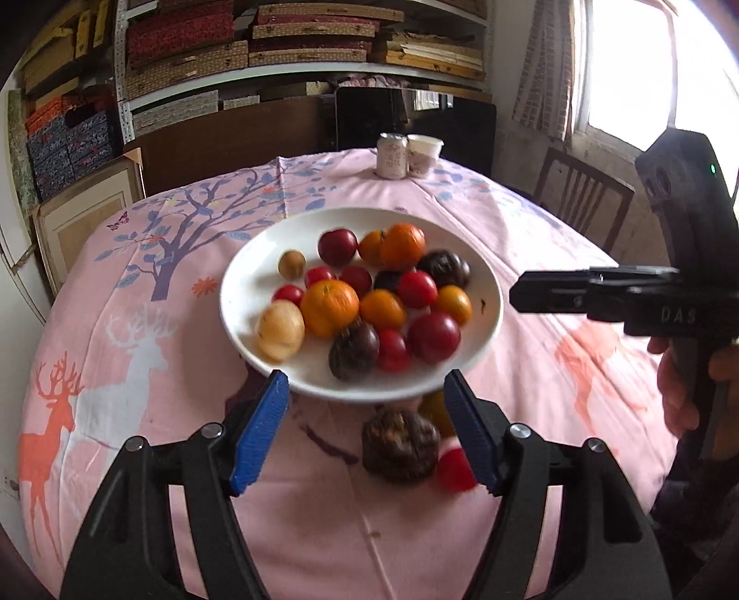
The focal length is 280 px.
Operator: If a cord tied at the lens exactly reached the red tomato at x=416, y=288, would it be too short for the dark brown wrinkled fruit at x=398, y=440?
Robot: No.
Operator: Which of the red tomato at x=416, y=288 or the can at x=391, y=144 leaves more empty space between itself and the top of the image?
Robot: The red tomato.
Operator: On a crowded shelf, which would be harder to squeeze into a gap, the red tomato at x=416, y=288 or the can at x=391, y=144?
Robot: The can.
